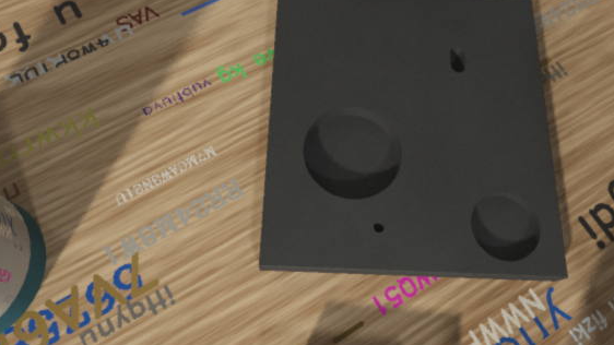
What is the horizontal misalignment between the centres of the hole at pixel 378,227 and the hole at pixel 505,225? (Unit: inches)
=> 2.2 inches
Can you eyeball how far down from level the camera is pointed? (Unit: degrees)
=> 71 deg
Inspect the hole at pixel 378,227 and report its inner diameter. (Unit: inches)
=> 0.2 inches
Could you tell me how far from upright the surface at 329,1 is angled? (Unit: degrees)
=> 90 deg
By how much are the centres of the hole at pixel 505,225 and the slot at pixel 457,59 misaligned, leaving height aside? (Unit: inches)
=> 3.4 inches
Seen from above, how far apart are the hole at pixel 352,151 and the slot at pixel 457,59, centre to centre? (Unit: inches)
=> 2.9 inches
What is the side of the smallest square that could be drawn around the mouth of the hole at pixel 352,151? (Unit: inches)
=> 1.8 inches
